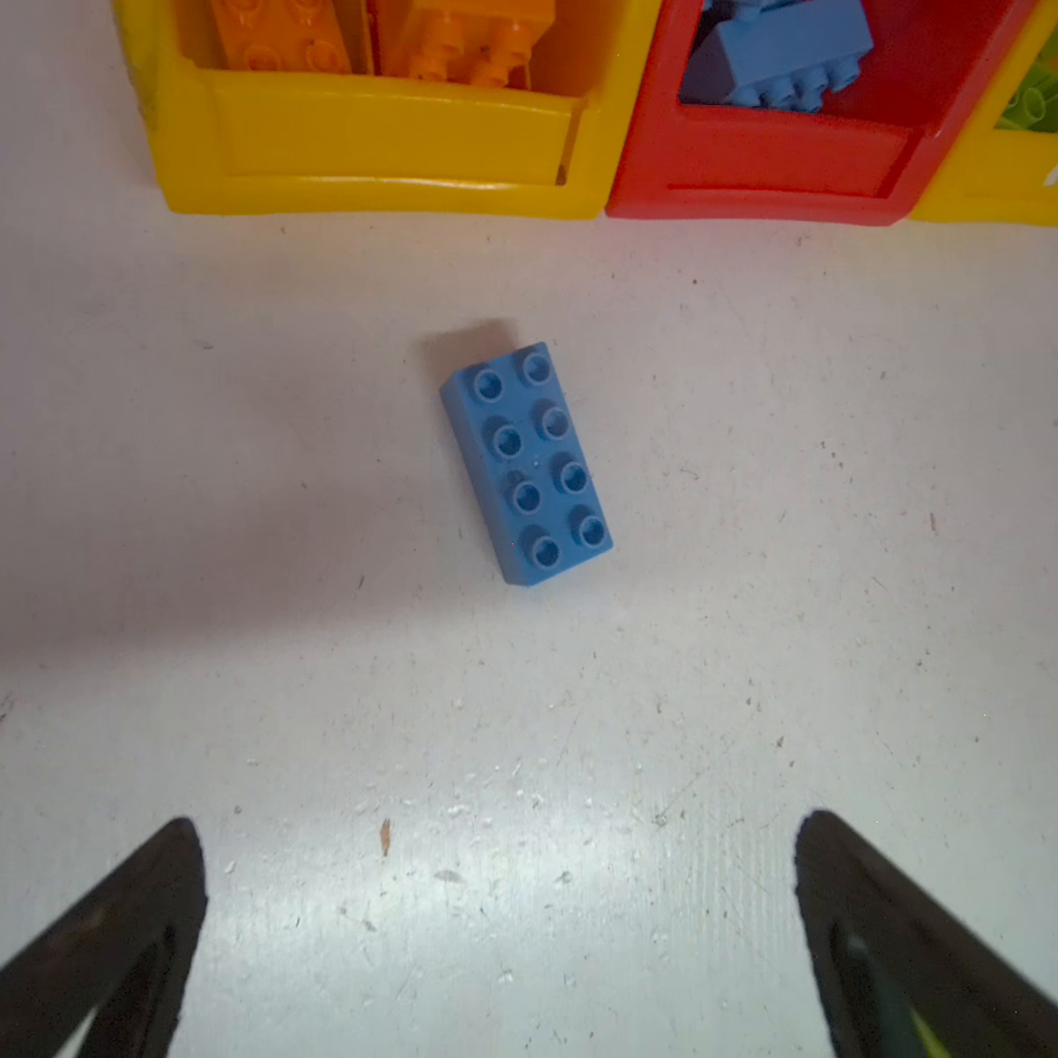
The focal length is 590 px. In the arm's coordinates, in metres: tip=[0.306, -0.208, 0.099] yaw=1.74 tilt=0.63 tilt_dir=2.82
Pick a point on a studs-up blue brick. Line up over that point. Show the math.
Studs-up blue brick: pixel (506, 406)
Going straight down, the gripper lands at: (393, 721)
Gap right in the image ≈ 0.029 m
Gap up in the image ≈ 0.088 m
Image right, in the arm's axes = (cos(yaw), sin(yaw)) = (cos(1.74), sin(1.74)) = (-0.168, 0.986)
Image up, in the arm's axes = (-sin(yaw), cos(yaw)) = (-0.986, -0.168)
Move = gap right × image right + gap up × image up = 0.029 × (-0.168, 0.986) + 0.088 × (-0.986, -0.168) = (-0.092, 0.014) m
New position = tip + move = (0.306, -0.208) + (-0.092, 0.014) = (0.214, -0.194) m
Length of the move = √((-0.092)² + 0.014²) = 0.093 m
Lined up before the move (within 0.02 m)? 0.093 ≥ 0.02, so no
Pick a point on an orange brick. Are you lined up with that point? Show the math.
Orange brick: pixel (277, 34)
Going straight down, the gripper lands at: (393, 721)
Gap right in the image ≈ -0.038 m
Gap up in the image ≈ 0.176 m
Image right, in the arm's axes = (cos(yaw), sin(yaw)) = (cos(1.74), sin(1.74)) = (-0.168, 0.986)
Image up, in the arm's axes = (-sin(yaw), cos(yaw)) = (-0.986, -0.168)
Move = gap right × image right + gap up × image up = -0.038 × (-0.168, 0.986) + 0.176 × (-0.986, -0.168) = (-0.167, -0.067) m
New position = tip + move = (0.306, -0.208) + (-0.167, -0.067) = (0.139, -0.275) m
Length of the move = √((-0.167)² + (-0.067)²) = 0.180 m
Lined up (within 0.02 m)? 0.180 ≥ 0.02, so no
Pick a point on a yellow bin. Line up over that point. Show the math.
Yellow bin: pixel (259, 141)
Going straight down, the gripper lands at: (393, 721)
Gap right in the image ≈ -0.041 m
Gap up in the image ≈ 0.140 m
Image right, in the arm's axes = (cos(yaw), sin(yaw)) = (cos(1.74), sin(1.74)) = (-0.168, 0.986)
Image up, in the arm's axes = (-sin(yaw), cos(yaw)) = (-0.986, -0.168)
Move = gap right × image right + gap up × image up = -0.041 × (-0.168, 0.986) + 0.140 × (-0.986, -0.168) = (-0.131, -0.064) m
New position = tip + move = (0.306, -0.208) + (-0.131, -0.064) = (0.175, -0.272) m
Length of the move = √((-0.131)² + (-0.064)²) = 0.146 m
Lined up before the move (within 0.02 m)? 0.146 ≥ 0.02, so no
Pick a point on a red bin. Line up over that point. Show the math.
Red bin: pixel (847, 163)
Going straight down, the gripper lands at: (393, 721)
Gap right in the image ≈ 0.138 m
Gap up in the image ≈ 0.166 m
Image right, in the arm's axes = (cos(yaw), sin(yaw)) = (cos(1.74), sin(1.74)) = (-0.168, 0.986)
Image up, in the arm's axes = (-sin(yaw), cos(yaw)) = (-0.986, -0.168)
Move = gap right × image right + gap up × image up = 0.138 × (-0.168, 0.986) + 0.166 × (-0.986, -0.168) = (-0.187, 0.108) m
New position = tip + move = (0.306, -0.208) + (-0.187, 0.108) = (0.119, -0.100) m
Length of the move = √((-0.187)² + 0.108²) = 0.216 m
Lined up before the move (within 0.02 m)? 0.216 ≥ 0.02, so no
